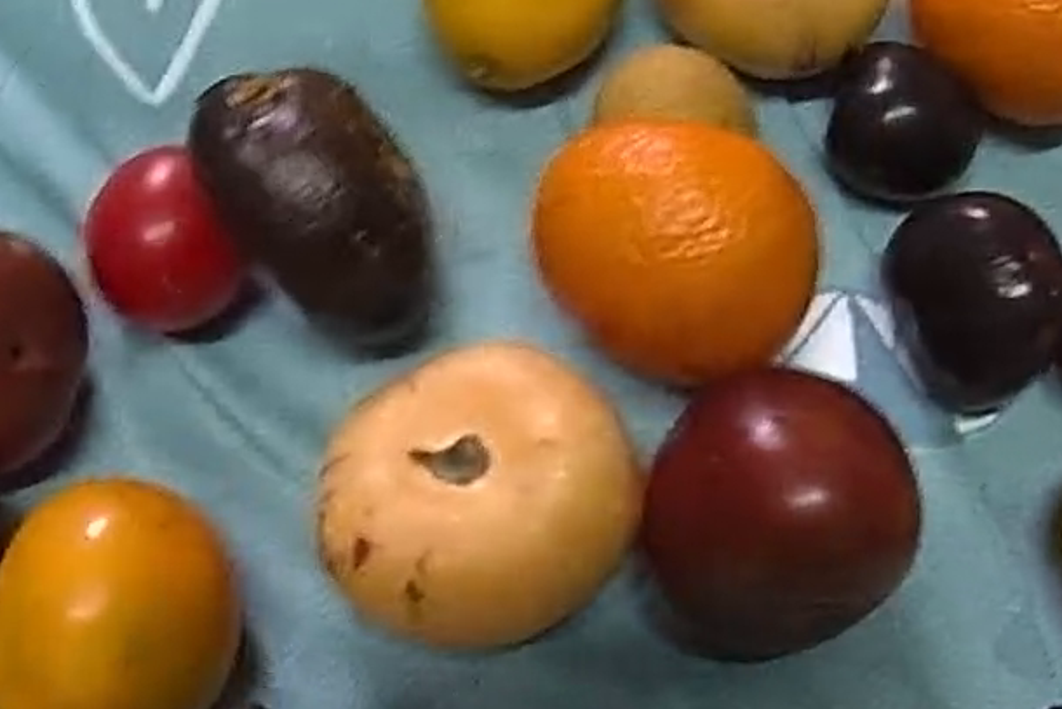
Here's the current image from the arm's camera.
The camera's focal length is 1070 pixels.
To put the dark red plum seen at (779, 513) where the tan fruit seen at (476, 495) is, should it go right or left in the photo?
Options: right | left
left
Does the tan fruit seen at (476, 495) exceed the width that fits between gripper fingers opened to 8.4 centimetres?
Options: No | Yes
No
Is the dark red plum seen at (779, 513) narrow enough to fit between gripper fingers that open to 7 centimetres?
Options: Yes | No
Yes
